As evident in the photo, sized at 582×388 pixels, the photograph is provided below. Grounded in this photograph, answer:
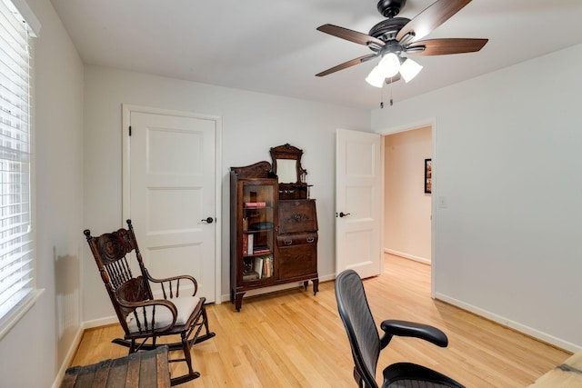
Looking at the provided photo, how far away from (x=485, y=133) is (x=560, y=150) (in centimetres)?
62

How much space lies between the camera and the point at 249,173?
3.20m

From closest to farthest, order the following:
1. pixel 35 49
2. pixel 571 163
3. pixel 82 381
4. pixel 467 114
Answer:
1. pixel 82 381
2. pixel 35 49
3. pixel 571 163
4. pixel 467 114

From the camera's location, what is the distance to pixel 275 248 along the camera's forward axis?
122 inches

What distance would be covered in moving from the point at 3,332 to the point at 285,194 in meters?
2.65

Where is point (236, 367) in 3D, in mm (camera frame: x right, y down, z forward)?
(-397, 1274, 2006)

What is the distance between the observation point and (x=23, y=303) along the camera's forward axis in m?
1.25

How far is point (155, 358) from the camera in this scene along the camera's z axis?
1.36 meters

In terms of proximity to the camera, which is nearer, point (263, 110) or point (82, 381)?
point (82, 381)

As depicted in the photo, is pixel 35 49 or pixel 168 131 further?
pixel 168 131

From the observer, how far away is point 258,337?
94.7 inches

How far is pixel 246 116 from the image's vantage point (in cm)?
324

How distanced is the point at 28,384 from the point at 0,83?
1.40 m

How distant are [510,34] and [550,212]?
1.49 meters

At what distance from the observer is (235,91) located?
3.17m

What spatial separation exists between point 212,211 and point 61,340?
5.22 feet

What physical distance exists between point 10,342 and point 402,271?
4.29m

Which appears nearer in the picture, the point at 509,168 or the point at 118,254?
the point at 118,254

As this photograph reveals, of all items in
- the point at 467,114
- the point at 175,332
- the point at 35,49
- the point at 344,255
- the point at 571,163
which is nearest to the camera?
the point at 35,49

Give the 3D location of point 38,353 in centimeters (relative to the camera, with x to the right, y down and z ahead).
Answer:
(-135, 86, 146)

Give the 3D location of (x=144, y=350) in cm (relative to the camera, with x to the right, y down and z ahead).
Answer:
(-111, 118, 206)

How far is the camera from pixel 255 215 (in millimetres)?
3100

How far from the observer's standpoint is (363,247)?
12.6ft
